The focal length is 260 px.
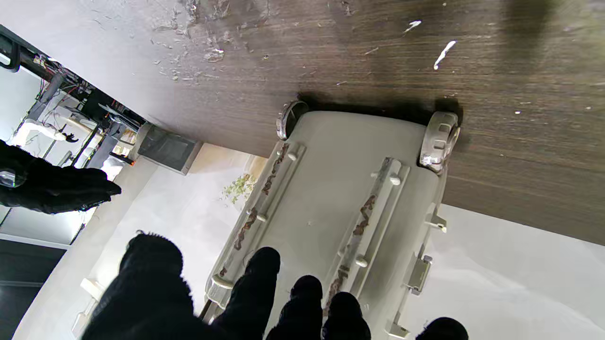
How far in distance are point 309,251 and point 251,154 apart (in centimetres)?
48.2

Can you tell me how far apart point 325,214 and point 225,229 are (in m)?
0.434

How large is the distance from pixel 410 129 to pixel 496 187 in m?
0.164

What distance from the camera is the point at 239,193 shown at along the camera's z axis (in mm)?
647

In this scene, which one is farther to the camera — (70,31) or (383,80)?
(70,31)

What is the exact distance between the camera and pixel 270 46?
26.9 cm

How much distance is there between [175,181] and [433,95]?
0.741 m

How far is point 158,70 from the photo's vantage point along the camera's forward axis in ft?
1.559

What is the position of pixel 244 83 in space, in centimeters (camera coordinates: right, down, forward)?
(-7.0, -14.2, 36.9)

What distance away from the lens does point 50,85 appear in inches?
131.78

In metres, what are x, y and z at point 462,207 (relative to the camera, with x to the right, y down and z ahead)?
(0.260, 0.037, 0.395)

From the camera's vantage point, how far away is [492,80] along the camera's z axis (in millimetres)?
183

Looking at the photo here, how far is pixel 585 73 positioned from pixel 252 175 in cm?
57.4

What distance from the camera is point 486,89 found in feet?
0.629

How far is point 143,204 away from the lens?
80.1 centimetres

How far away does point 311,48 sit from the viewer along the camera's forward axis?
0.796 feet

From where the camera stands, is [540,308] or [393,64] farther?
[540,308]

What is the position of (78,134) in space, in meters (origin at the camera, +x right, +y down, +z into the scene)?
(-3.057, -0.697, 3.637)

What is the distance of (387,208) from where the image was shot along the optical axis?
219mm

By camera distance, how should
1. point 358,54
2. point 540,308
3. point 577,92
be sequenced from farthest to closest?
point 540,308 > point 358,54 > point 577,92

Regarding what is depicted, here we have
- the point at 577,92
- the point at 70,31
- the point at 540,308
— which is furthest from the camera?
the point at 70,31

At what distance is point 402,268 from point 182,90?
499 millimetres

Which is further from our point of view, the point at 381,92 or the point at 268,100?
the point at 268,100
